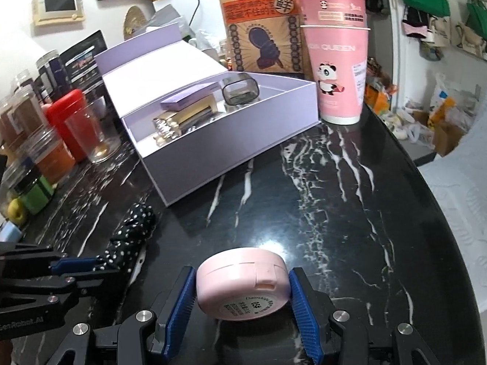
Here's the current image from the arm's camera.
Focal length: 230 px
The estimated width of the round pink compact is 4 centimeters.
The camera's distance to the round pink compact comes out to 9 centimeters.
